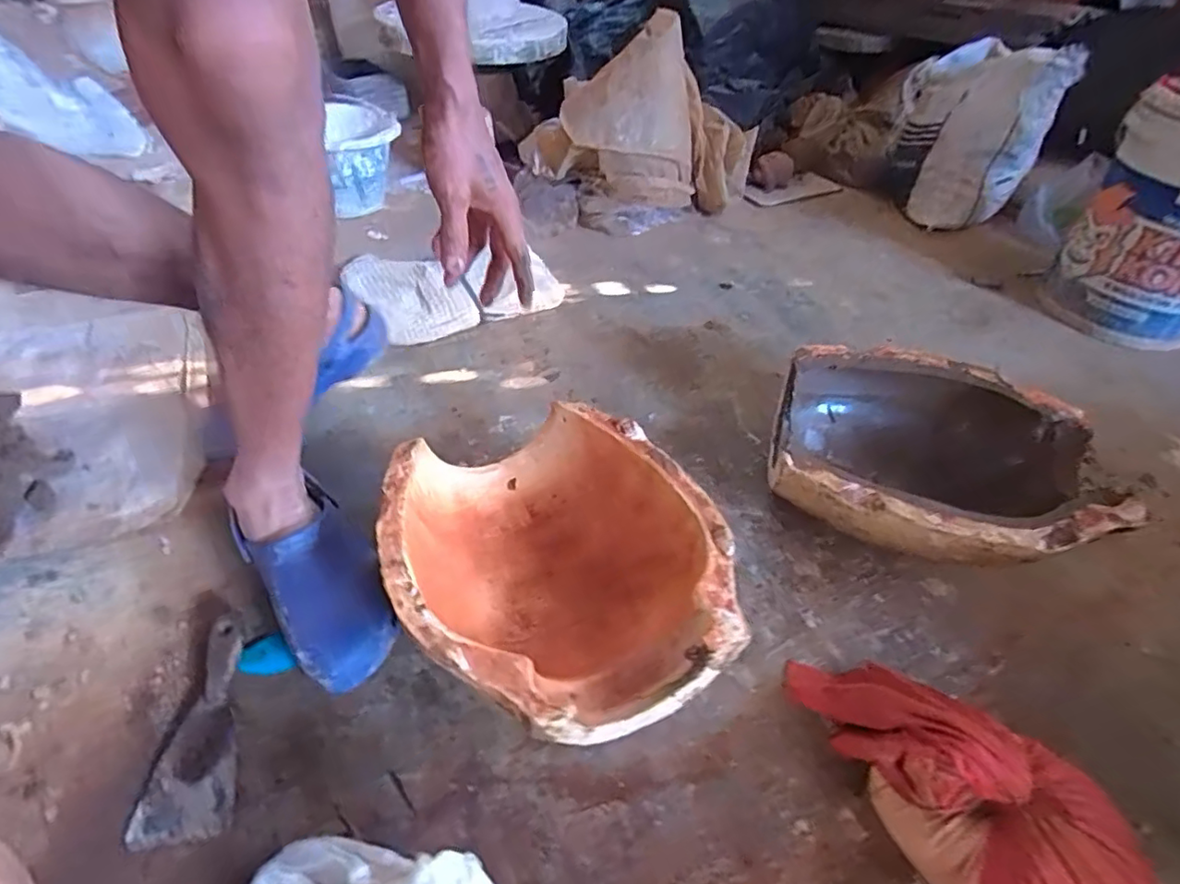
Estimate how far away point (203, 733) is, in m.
0.499
